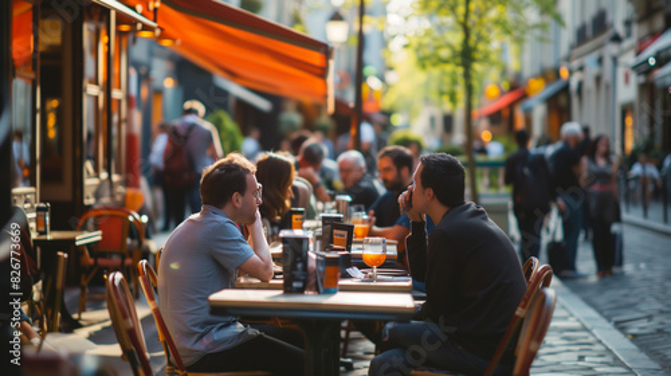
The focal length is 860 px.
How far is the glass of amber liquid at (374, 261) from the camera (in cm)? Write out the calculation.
Edge pixels: (374, 237), (374, 281)
Actual size ~ 22.9 cm
Size in the image = 281 - 237 = 44 px
Depth = focal length * actual size / size in the image = 860 * 22.9 / 44 = 447.6 cm
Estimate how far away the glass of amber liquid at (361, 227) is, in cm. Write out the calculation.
Edge pixels: (359, 211), (360, 239)
Actual size ~ 19.8 cm
Size in the image = sqrt((360 - 359)**2 + (239 - 211)**2) = 28 px
Depth = focal length * actual size / size in the image = 860 * 19.8 / 28 = 608.1 cm
